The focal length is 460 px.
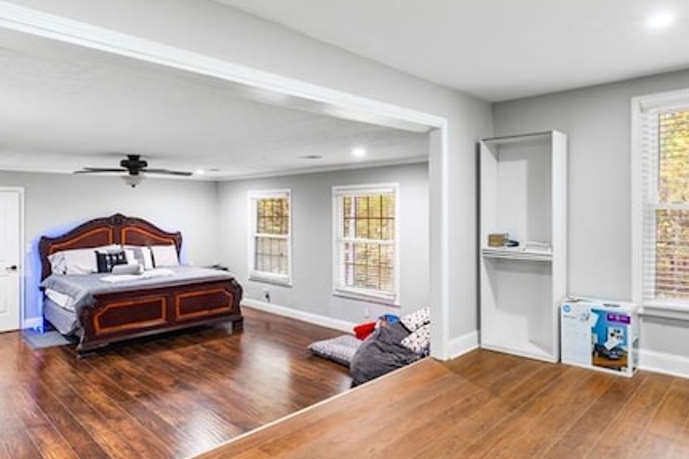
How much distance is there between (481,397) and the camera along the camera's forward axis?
302 centimetres

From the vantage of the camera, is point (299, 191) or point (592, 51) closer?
point (592, 51)

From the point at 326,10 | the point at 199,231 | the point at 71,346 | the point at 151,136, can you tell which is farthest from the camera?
the point at 199,231

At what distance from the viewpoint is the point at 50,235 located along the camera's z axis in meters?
7.67

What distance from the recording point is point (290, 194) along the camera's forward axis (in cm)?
836

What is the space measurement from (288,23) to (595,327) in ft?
10.0

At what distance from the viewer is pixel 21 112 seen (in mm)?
3677

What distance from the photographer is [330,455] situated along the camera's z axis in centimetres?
236

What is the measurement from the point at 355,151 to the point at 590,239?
3.01 meters

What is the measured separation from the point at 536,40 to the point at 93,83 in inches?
107

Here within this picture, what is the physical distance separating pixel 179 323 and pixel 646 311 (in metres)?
5.67

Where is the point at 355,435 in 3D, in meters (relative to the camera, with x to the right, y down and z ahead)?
(0.07, 1.13, 2.55)

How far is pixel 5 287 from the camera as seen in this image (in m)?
7.30

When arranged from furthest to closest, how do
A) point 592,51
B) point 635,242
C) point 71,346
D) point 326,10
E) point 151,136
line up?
1. point 71,346
2. point 151,136
3. point 635,242
4. point 592,51
5. point 326,10

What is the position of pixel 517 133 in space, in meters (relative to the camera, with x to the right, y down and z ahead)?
(1.60, -0.89, 4.13)

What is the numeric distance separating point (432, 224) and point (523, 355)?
4.44 ft

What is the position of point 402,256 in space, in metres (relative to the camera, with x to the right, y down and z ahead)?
(0.85, 0.39, 6.63)

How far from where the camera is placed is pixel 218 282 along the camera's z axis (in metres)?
7.05

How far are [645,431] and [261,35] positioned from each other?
3.04 m

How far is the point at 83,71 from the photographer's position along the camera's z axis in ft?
8.75

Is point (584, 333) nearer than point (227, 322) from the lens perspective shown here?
Yes

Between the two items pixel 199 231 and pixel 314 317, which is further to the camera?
pixel 199 231

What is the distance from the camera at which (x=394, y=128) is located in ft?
12.6
